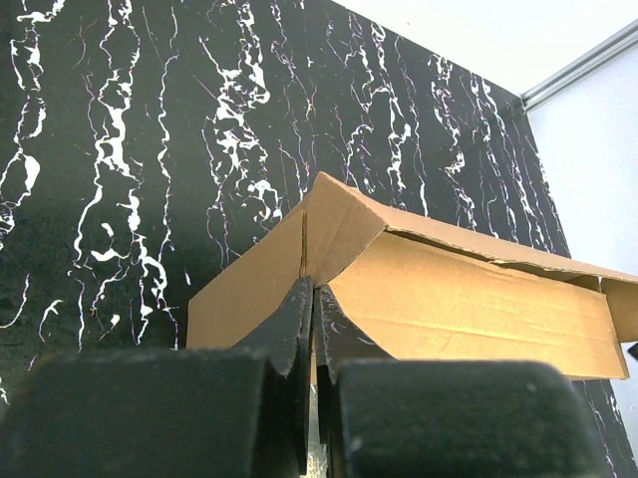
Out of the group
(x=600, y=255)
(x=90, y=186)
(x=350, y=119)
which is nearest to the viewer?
(x=90, y=186)

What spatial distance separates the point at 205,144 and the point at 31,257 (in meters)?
0.166

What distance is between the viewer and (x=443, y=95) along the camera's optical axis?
0.612 m

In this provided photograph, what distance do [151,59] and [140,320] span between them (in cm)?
23.9

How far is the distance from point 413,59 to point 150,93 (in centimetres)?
41.9

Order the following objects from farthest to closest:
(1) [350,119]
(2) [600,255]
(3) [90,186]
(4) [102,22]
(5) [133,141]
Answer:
(2) [600,255] > (1) [350,119] > (4) [102,22] > (5) [133,141] > (3) [90,186]

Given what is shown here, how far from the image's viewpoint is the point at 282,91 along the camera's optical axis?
0.430 meters

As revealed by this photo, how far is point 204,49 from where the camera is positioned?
0.391 m

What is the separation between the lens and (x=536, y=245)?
0.614m

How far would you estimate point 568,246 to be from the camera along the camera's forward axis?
677 millimetres

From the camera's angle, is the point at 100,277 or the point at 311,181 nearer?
the point at 100,277

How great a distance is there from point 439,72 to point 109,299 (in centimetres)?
58.9

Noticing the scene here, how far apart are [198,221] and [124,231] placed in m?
0.059

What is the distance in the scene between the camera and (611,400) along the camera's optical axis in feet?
1.916

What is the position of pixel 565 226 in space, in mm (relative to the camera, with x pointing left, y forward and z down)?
(-447, 701, -29)

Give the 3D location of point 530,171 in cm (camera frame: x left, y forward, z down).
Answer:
(-37.6, 68.9, -12.7)

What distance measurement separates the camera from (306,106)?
1.449ft

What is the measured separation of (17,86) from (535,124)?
869 mm

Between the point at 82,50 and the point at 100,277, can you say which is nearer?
the point at 100,277

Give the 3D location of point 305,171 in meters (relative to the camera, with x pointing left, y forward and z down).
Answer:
(0.016, 0.410, -0.075)

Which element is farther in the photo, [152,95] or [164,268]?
[152,95]

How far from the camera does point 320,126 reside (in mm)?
444

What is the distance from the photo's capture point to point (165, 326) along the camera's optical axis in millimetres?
288
